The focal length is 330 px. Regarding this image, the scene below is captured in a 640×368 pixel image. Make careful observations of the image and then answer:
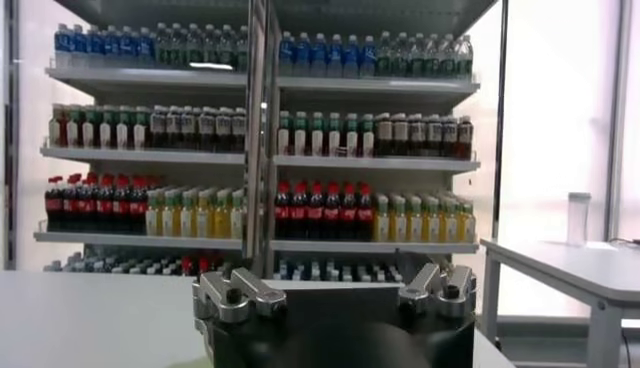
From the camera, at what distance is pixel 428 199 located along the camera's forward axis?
1420 millimetres

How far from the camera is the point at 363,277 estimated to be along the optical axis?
4.544 feet

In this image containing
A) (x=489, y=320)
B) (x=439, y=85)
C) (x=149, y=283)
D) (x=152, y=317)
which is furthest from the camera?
(x=439, y=85)

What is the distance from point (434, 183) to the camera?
1722 mm

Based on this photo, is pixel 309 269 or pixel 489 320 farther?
pixel 309 269

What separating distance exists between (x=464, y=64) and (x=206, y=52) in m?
1.101

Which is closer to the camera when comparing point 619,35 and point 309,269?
point 309,269

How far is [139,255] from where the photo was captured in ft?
5.182

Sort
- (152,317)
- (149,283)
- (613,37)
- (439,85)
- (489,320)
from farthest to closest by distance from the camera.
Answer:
(613,37) > (439,85) > (489,320) > (149,283) > (152,317)

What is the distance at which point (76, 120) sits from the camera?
54.77 inches

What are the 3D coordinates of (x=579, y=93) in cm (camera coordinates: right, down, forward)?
(152.9, -56.5, 196.7)

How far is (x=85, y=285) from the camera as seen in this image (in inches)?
24.17

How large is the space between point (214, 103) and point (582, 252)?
5.297ft

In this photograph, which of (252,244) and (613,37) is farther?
(613,37)

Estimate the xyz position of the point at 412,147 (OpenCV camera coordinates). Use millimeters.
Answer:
(379, -173, 1421)

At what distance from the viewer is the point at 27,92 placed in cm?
196.5

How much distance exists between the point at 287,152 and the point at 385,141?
1.375ft

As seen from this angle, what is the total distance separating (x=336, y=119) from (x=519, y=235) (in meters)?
1.383

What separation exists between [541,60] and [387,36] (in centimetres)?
114.9

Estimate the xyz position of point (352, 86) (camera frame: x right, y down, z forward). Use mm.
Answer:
(121, -429, 1402)

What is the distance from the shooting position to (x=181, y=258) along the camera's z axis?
157.1 cm

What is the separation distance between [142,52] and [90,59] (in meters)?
0.231

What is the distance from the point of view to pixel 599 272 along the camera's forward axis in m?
0.821
